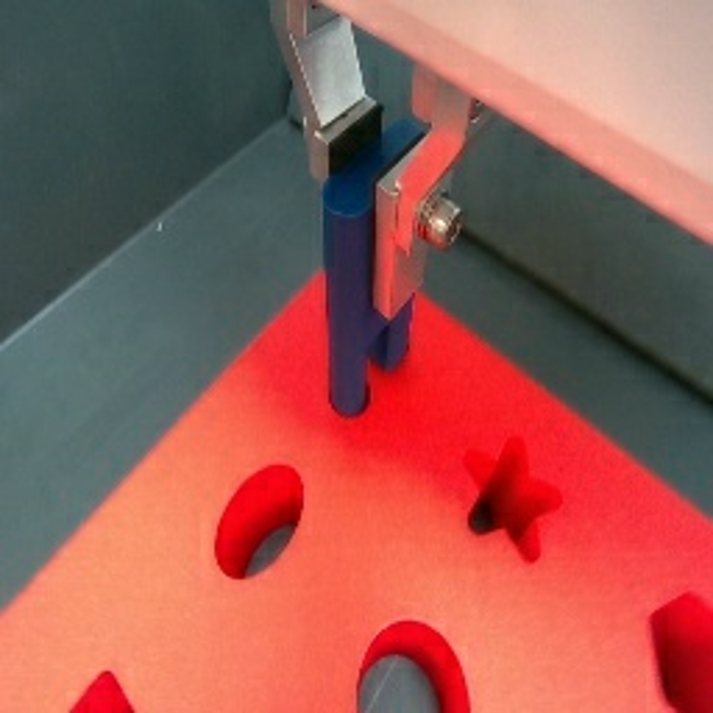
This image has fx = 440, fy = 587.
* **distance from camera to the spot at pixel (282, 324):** 20.4 cm
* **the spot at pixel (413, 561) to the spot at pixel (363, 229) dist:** 9.0 cm
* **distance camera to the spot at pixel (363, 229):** 12.2 cm
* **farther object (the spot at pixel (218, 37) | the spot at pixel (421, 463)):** the spot at pixel (218, 37)
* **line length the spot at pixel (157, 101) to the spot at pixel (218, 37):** 5.8 cm
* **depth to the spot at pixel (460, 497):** 16.5 cm
